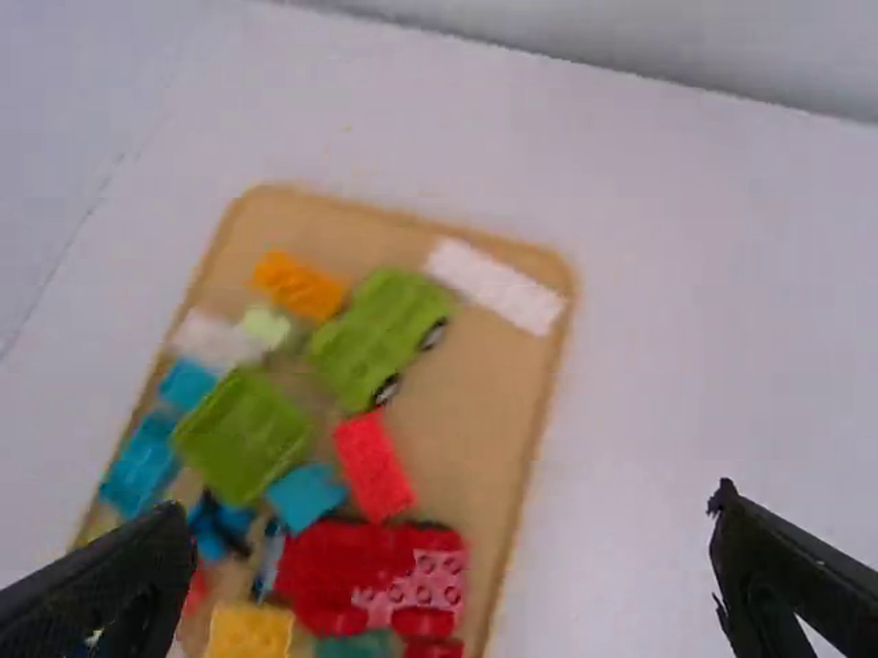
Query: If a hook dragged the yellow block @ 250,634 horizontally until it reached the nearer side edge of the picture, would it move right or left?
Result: left
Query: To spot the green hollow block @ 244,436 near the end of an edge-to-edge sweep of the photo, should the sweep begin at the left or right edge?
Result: right
